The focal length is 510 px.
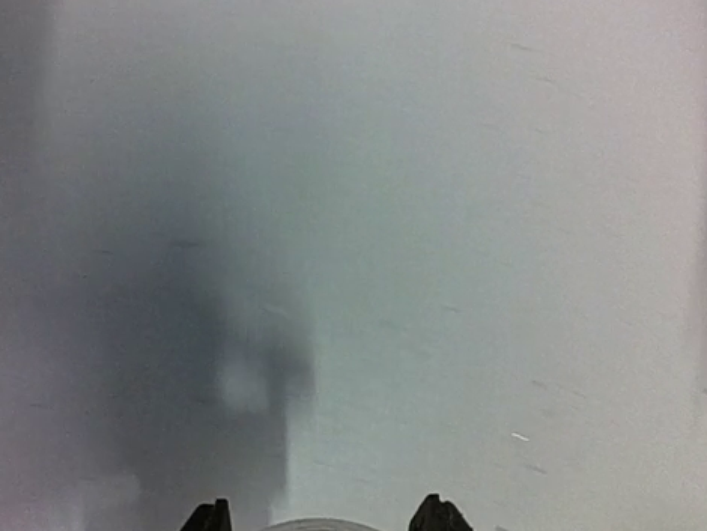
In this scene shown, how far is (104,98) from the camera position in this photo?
0.304 feet

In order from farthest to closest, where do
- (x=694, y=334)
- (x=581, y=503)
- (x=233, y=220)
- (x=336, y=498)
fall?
(x=694, y=334), (x=581, y=503), (x=336, y=498), (x=233, y=220)

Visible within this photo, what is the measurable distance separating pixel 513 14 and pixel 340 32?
66mm

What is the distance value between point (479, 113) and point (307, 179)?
59 millimetres

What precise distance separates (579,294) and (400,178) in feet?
0.30

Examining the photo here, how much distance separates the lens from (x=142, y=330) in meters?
0.10

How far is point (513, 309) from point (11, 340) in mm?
140

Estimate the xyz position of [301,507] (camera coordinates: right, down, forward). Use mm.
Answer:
(-14, 66, 128)

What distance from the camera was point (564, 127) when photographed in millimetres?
163

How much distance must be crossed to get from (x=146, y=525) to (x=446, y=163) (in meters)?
0.12

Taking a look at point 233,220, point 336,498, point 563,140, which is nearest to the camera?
point 233,220

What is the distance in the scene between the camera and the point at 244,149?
109 mm

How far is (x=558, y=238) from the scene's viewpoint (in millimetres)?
167

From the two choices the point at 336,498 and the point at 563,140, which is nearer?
the point at 336,498

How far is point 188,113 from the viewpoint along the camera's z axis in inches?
4.02

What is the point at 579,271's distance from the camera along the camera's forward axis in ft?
0.57

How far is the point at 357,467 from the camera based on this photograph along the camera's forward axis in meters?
0.14

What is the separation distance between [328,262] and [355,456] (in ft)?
0.18

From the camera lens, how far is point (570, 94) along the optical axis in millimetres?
163

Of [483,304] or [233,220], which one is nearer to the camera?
[233,220]

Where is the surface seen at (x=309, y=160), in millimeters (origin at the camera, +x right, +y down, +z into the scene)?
(-10, -25, 117)

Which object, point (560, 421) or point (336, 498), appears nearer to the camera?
point (336, 498)

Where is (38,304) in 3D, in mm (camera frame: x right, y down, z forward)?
(-64, 8, 91)
